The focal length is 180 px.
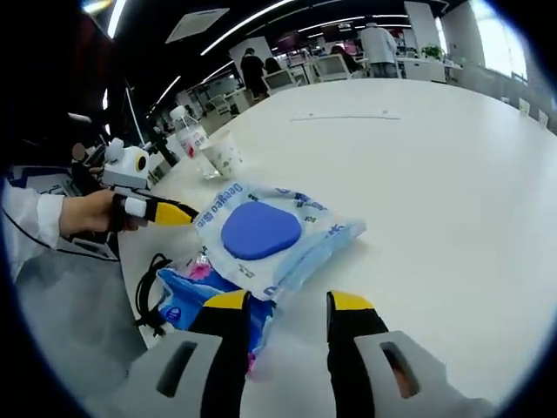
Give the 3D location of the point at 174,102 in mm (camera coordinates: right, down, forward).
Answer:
(-3464, -3405, 4150)

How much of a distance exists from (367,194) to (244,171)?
0.234 m

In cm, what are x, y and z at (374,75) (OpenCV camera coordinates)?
(126.3, -195.2, 184.6)

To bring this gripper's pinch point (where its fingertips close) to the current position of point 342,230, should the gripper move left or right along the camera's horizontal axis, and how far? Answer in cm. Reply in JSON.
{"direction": "right", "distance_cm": 3.4}

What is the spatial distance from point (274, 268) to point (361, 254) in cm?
7.9

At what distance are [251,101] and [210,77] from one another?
2353mm

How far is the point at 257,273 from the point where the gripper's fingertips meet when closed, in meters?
0.040

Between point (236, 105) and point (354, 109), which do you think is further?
point (236, 105)

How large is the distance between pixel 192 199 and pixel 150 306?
0.754ft

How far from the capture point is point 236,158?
1.048 feet

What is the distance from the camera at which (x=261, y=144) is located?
16.19 inches

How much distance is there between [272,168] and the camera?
31.0 centimetres

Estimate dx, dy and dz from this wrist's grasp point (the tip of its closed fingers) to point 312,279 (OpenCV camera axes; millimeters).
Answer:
(13, 5, 27)

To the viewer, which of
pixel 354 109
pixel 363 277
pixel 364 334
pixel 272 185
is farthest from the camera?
pixel 354 109

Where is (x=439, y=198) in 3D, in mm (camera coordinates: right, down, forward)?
(175, -16, 154)

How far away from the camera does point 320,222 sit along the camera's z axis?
0.577 ft

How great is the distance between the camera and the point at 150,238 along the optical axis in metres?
0.315

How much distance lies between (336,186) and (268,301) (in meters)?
0.161

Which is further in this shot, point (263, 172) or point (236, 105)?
point (236, 105)

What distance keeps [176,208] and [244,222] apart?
0.083m

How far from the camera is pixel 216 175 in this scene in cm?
38.2

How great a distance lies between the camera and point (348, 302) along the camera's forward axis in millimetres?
88

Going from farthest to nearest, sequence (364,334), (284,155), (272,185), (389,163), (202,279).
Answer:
(284,155)
(272,185)
(389,163)
(202,279)
(364,334)

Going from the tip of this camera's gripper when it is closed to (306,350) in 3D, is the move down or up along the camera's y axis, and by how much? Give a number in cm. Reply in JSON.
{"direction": "down", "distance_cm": 5.2}

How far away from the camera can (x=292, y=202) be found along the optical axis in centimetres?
22.2

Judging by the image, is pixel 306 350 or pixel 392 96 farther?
pixel 392 96

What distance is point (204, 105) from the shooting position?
4.497m
